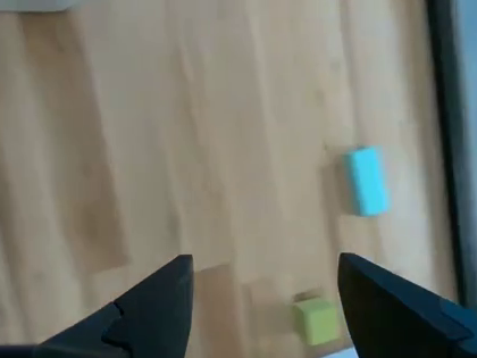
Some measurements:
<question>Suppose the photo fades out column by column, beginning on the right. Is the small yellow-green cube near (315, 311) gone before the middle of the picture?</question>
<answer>Yes</answer>
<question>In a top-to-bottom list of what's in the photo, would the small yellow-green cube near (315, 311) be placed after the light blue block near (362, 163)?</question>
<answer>Yes</answer>
